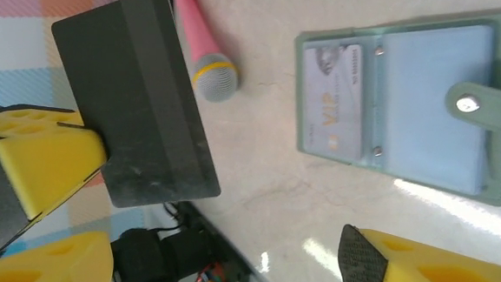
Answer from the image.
To push the pale card marked VIP at (x=333, y=110) toward the gripper, which side of it should your hand go on, right or left, as seen from the camera?
right

After turning this image a quarter turn counterclockwise, is the pale card marked VIP at (x=333, y=110) below or above the pink toy microphone at (x=204, y=51)?
above

